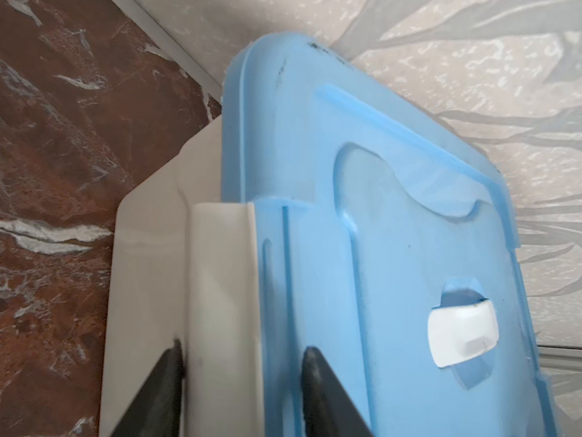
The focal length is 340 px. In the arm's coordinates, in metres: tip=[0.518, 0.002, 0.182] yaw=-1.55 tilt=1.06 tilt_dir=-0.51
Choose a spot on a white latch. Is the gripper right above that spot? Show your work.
White latch: at (219, 292)
Where the gripper would land: (238, 370)
Offset right in the image: about -0.011 m
Offset up in the image: about 0.019 m
Image right, in the arm's axes = (cos(yaw), sin(yaw)) = (cos(-1.55), sin(-1.55)) = (0.021, -1.000)
Image up, in the arm's axes = (-sin(yaw), cos(yaw)) = (1.000, 0.021)
Move = offset right * image right + offset up * image up = -0.011 * (0.021, -1.000) + 0.019 * (1.000, 0.021) = (0.019, 0.011) m
New position = tip + move = (0.518, 0.002) + (0.019, 0.011) = (0.537, 0.013) m
Length of the move = sqrt(0.019^2 + 0.011^2) = 0.022 m
Lined up (within 0.02 m)? 0.022 >= 0.02, so no
